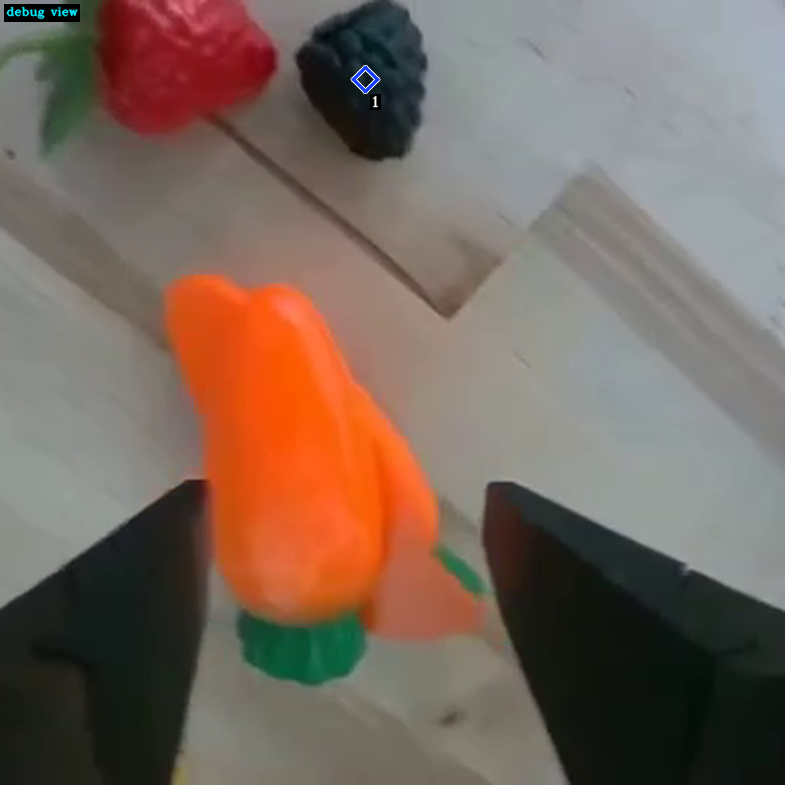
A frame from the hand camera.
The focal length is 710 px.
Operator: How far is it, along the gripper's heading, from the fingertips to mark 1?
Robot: around 3.8cm
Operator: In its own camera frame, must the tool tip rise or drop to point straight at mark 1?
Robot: up
